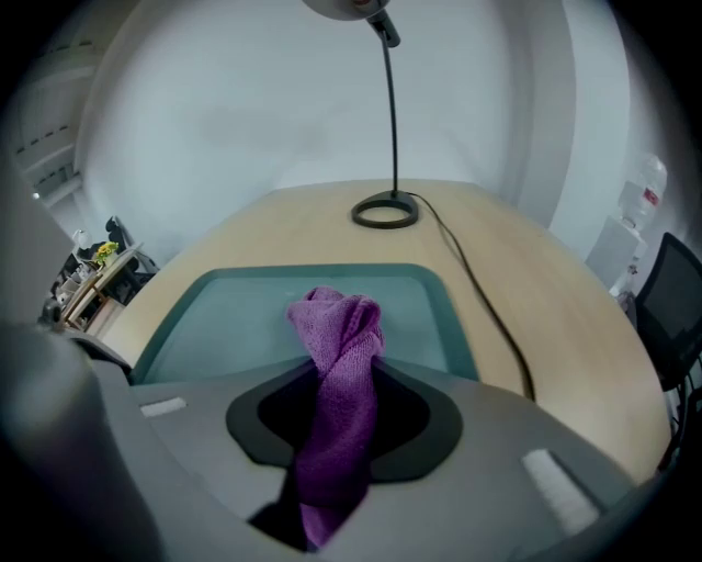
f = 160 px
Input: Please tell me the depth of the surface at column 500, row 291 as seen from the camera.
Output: 0.149 meters
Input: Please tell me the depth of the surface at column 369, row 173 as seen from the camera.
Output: 0.659 meters
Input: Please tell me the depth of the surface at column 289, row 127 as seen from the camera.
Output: 0.552 meters
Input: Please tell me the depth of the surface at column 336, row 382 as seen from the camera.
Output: 0.082 meters
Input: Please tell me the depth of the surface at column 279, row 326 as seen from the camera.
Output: 0.150 meters
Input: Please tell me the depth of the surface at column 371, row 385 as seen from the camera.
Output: 0.083 meters
